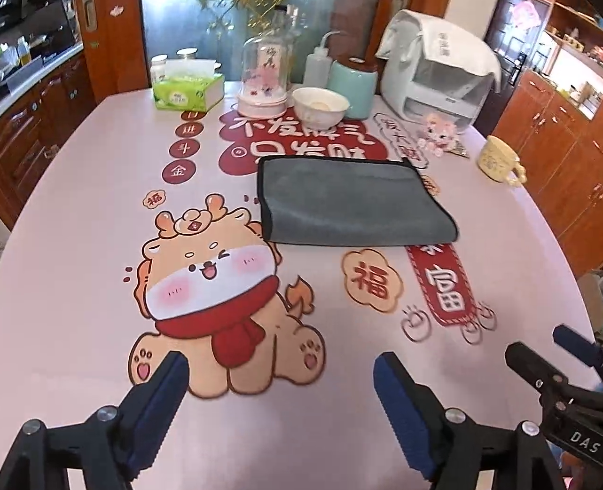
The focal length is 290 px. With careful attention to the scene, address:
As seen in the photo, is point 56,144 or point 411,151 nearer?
point 411,151

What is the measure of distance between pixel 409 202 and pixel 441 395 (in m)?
0.290

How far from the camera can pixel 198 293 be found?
30.7cm

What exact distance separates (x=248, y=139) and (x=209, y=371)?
0.403m

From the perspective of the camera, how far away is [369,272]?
0.361m

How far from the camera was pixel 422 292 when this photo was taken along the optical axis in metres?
0.357

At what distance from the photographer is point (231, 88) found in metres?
0.647

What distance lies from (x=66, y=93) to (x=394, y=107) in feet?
6.052

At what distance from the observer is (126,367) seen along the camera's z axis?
0.240 metres

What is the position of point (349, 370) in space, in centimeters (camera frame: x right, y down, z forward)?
(5.3, 13.0, 28.2)

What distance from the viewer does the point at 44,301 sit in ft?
0.846

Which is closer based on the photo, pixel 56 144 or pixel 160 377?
pixel 160 377

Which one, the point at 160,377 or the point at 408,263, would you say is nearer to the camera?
the point at 160,377

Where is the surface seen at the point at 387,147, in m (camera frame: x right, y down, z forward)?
(0.181, -0.206, 0.564)

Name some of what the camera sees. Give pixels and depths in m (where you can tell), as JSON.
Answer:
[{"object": "pink toy", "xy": [437, 134], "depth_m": 0.561}, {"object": "grey towel", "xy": [350, 202], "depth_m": 0.419}, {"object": "teal canister", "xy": [353, 87], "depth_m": 0.545}, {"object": "table", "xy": [68, 244], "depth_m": 0.315}, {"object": "glass dome", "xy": [263, 80]}, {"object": "white appliance", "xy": [435, 75], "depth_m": 0.571}]

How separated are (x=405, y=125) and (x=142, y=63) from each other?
70.2cm

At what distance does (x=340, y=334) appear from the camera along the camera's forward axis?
30.5cm

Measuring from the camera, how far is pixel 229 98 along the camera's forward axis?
608 millimetres
